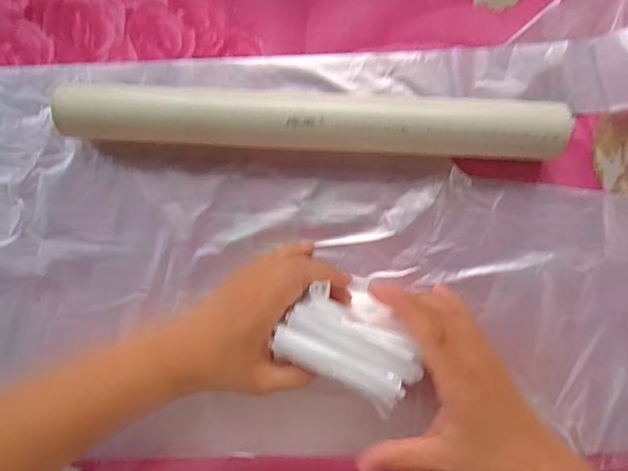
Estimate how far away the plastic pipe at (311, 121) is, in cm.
31.9
